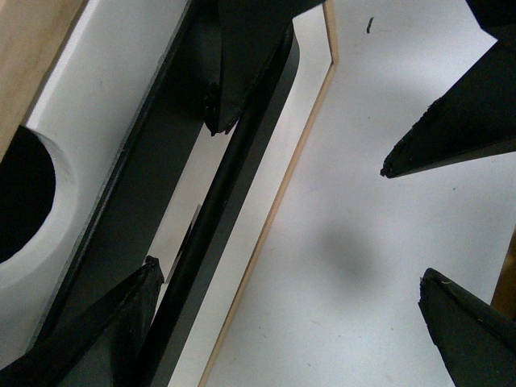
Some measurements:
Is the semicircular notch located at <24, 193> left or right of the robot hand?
left
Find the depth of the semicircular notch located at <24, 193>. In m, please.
0.091
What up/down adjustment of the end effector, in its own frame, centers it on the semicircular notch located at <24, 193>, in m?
up 0.025
